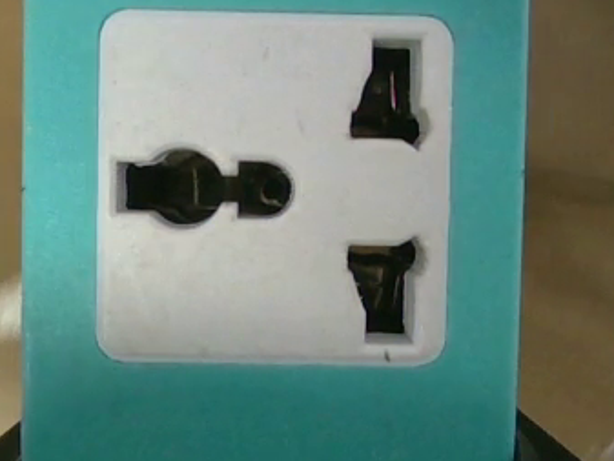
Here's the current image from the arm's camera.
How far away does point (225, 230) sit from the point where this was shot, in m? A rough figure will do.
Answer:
Roughly 0.07 m from the viewpoint.
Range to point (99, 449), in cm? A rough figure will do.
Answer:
The depth is 7 cm.
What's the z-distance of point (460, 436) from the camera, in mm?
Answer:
Maybe 77 mm.
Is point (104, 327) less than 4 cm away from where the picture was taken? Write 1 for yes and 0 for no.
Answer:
0
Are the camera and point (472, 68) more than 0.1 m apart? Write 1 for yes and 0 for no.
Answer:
0
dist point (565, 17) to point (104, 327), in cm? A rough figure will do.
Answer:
That's roughly 12 cm.
